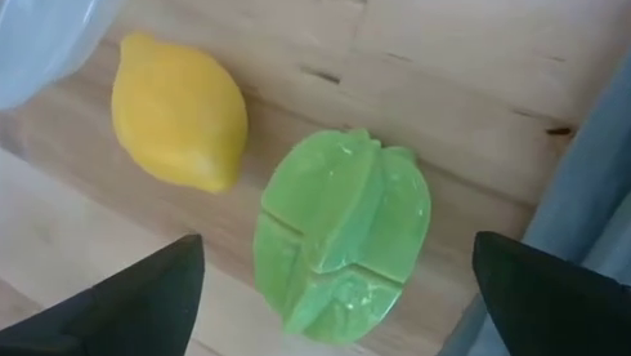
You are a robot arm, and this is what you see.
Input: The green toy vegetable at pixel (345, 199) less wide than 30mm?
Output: No
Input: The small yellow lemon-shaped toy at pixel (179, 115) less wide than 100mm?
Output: Yes
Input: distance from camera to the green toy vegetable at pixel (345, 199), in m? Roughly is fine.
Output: It's about 0.11m away.
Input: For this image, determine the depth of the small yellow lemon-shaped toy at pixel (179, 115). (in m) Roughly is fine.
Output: It's 0.13m away.
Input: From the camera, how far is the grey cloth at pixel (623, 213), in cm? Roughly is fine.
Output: Roughly 11cm.
